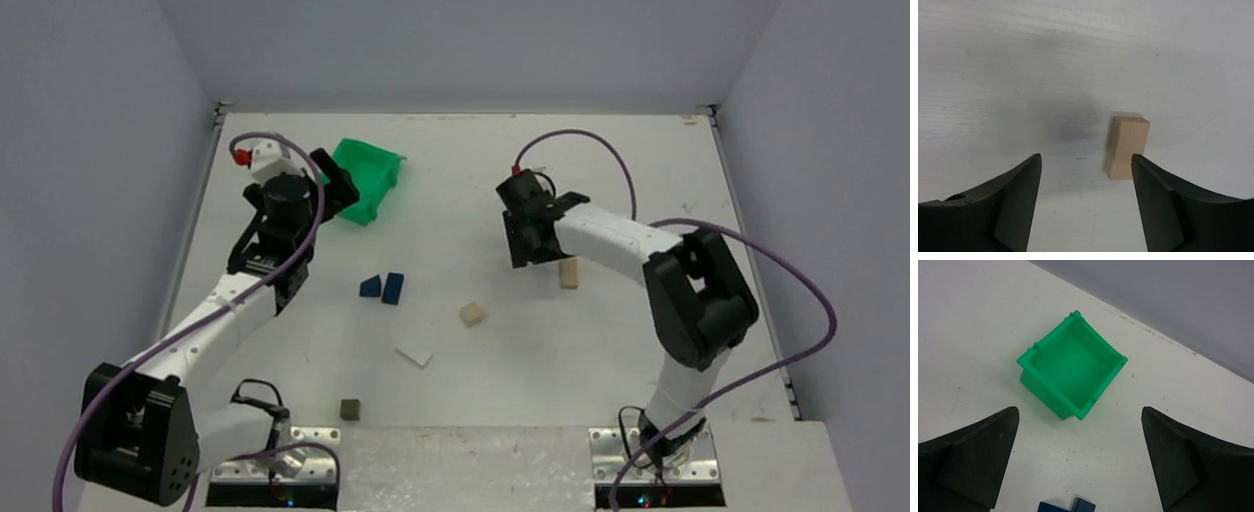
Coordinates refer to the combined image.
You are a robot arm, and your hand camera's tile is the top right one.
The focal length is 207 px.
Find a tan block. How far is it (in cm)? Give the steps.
Pixel: (1127, 147)
Endpoints: (1118, 179), (1132, 113)
Apparent size = √((1132 - 1118)² + (179 - 113)²) = 67 px
True size ≈ 6.5 cm
Distance from the camera = focal length × true size / apparent size = 207 × 6.5 / 67 = 20.1 cm
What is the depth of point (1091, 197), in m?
0.22
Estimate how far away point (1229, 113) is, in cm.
21.5
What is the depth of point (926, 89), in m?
0.15
